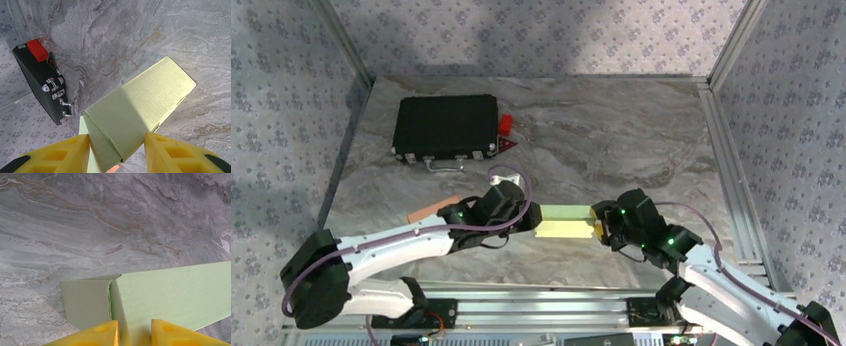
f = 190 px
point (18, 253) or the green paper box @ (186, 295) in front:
The green paper box @ (186, 295)
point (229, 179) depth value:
0.356 m
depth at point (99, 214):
0.209 m
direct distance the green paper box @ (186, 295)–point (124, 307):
0.047 m
